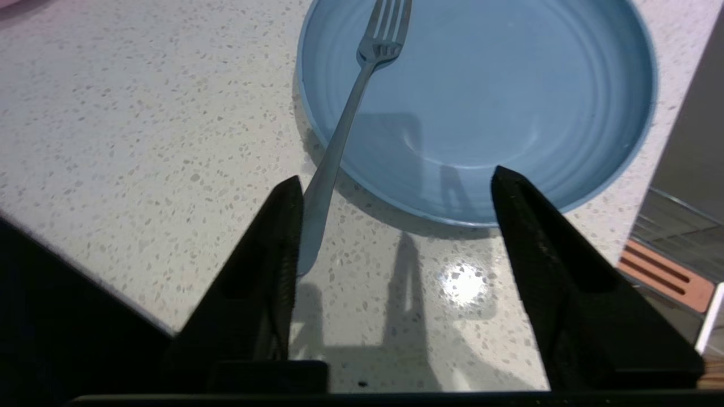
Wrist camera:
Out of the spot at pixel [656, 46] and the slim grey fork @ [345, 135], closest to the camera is the slim grey fork @ [345, 135].
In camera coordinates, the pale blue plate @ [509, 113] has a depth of eight inches.
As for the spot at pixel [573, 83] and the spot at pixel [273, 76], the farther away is the spot at pixel [273, 76].
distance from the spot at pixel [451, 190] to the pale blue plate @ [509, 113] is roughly two inches
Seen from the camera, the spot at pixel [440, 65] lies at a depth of eight inches.
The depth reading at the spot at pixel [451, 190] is seven inches.
